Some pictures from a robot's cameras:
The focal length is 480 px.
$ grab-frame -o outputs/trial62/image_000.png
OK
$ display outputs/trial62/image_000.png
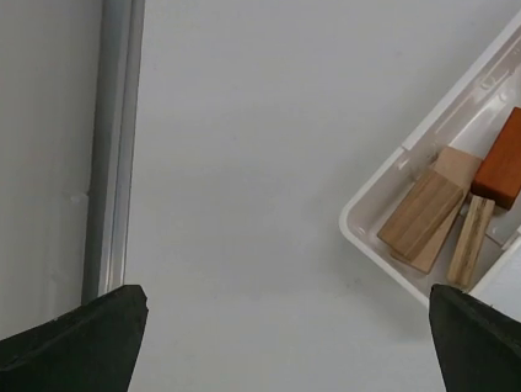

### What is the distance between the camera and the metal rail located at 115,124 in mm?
~490 millimeters

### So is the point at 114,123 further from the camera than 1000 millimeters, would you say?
No

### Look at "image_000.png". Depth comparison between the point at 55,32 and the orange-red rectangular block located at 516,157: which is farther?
The point at 55,32

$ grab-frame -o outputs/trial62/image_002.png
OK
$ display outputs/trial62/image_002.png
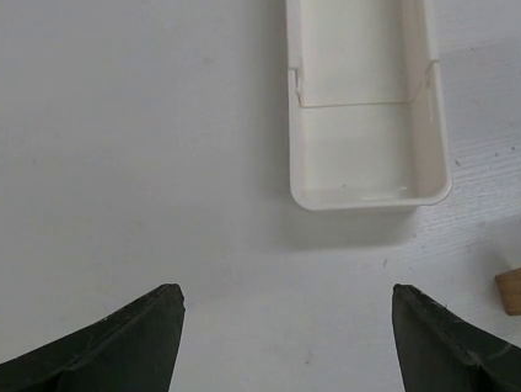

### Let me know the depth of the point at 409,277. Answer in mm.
~330 millimeters

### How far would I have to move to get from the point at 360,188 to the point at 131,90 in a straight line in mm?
~193 millimeters

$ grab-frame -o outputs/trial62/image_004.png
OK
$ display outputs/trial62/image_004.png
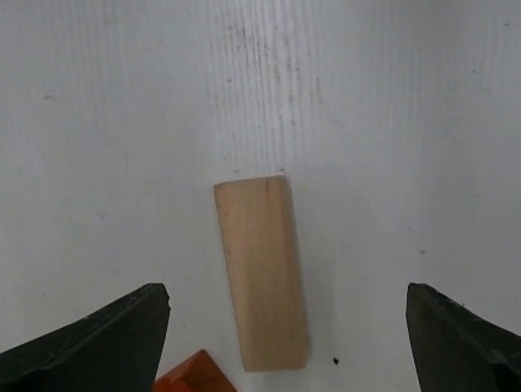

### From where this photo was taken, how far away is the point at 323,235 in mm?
~221 millimeters

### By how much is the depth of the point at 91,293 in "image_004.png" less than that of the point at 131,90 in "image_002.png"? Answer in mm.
144 millimeters

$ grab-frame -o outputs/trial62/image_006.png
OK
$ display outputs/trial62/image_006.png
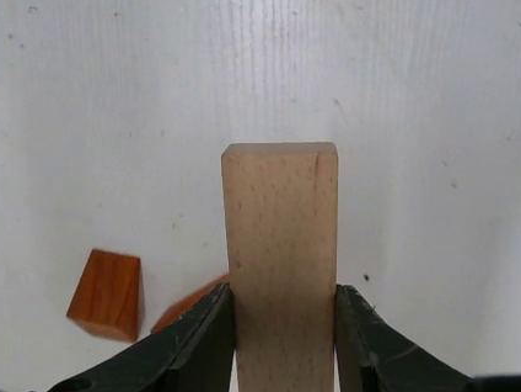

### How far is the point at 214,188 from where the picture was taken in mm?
~264 millimeters

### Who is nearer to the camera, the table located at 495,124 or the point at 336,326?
The point at 336,326

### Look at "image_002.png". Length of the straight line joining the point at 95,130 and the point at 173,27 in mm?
~103 millimeters

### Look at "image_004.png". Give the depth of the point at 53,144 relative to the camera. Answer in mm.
~243 millimeters

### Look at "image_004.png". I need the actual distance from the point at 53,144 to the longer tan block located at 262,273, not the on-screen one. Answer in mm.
~119 millimeters

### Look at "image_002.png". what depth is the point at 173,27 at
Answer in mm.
~404 millimeters

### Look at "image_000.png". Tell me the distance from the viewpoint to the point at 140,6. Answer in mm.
~524 millimeters

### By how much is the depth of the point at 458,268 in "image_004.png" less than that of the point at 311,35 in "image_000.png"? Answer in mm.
225 millimeters

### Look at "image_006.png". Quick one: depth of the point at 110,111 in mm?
~264 millimeters

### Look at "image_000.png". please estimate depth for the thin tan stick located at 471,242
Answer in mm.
~308 millimeters

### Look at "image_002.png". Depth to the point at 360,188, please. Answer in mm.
~350 millimeters

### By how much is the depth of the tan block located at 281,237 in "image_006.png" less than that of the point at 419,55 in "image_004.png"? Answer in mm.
73 millimeters

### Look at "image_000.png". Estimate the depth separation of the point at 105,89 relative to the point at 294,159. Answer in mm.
~127 millimeters

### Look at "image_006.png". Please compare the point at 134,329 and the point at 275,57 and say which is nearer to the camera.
The point at 275,57

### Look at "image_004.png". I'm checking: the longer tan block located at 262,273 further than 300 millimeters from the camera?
No

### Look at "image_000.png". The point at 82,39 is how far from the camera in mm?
~573 millimeters

